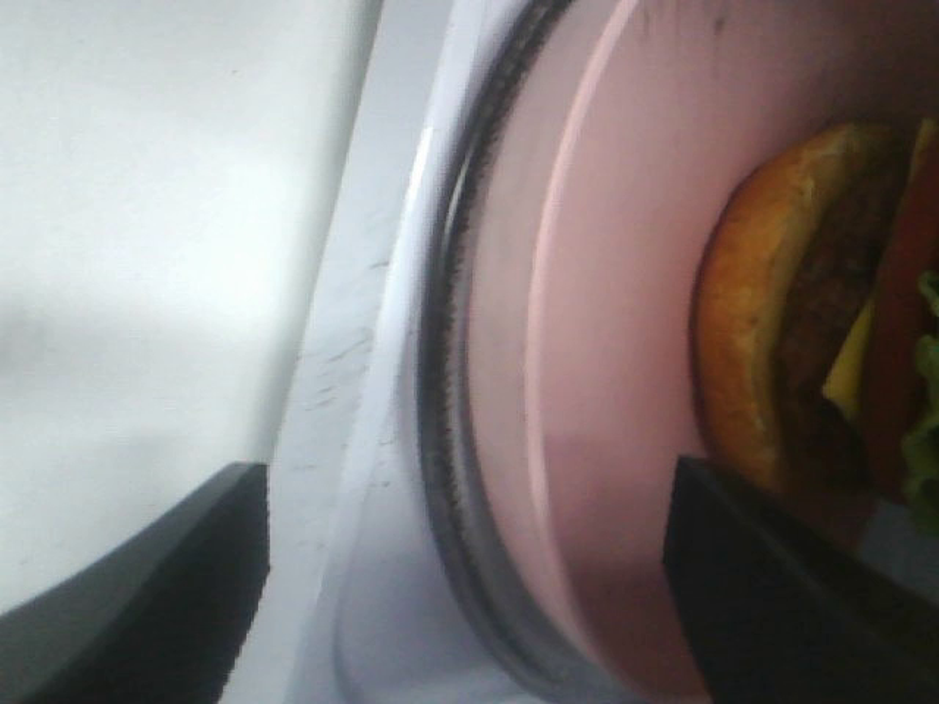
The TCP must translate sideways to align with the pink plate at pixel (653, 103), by 5 cm right.
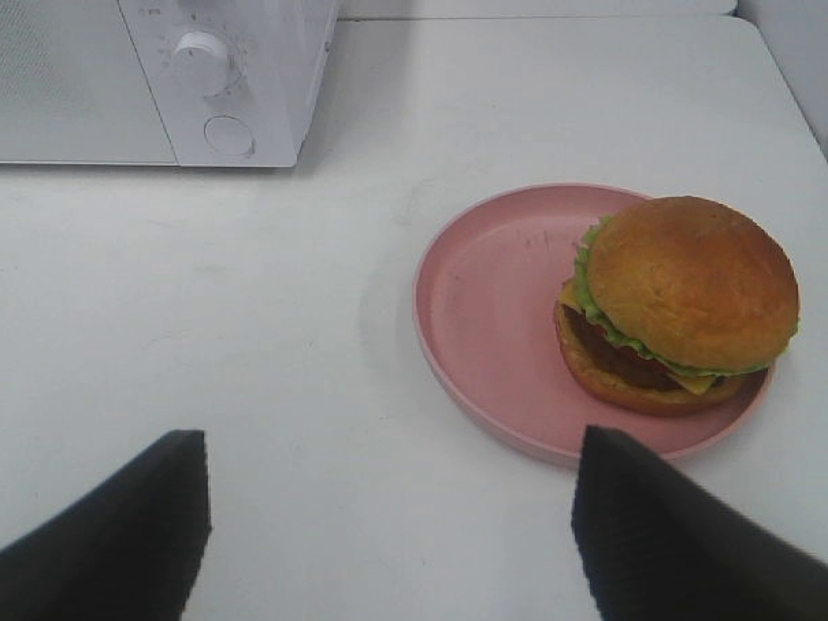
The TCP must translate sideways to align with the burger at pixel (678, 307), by 14 cm right.
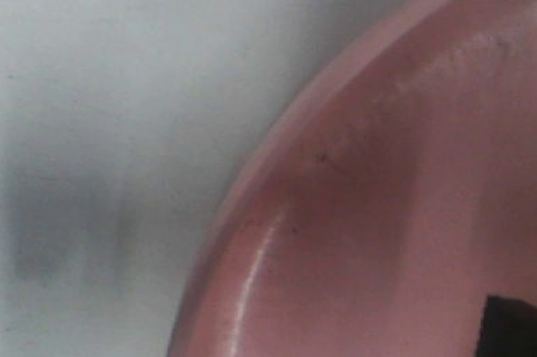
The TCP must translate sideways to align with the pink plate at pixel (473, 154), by 5 cm right.
